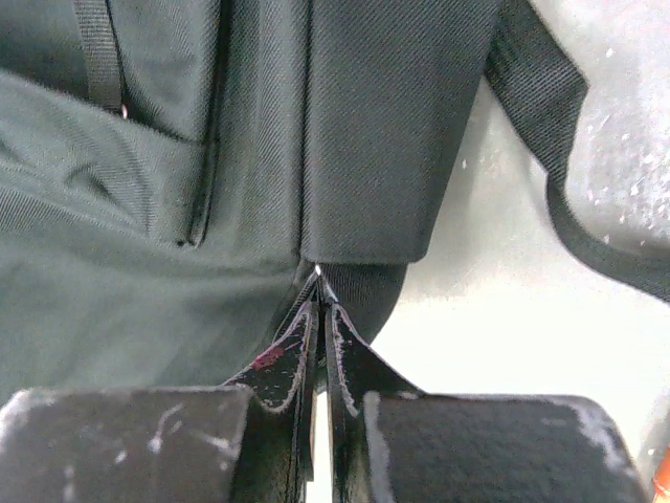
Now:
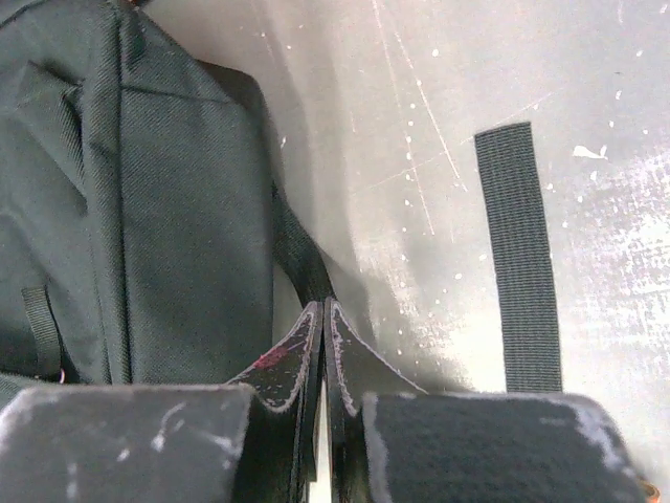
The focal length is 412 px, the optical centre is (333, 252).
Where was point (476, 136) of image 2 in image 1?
out of view
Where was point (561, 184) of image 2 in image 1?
out of view
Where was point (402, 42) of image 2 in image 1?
out of view
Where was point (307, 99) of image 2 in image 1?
out of view
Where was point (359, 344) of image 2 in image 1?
on the gripper
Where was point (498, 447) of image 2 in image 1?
on the gripper
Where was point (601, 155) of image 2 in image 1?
out of view
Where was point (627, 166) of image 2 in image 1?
out of view
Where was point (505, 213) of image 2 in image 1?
out of view
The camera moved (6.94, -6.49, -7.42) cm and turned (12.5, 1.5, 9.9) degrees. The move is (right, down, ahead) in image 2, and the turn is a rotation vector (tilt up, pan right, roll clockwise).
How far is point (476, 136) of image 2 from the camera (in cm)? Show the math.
Same point in image 1: out of view, so can't triangulate
Depth ≈ 20.3 cm
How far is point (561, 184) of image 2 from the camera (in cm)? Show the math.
Same point in image 1: out of view, so can't triangulate
Depth ≈ 19.0 cm
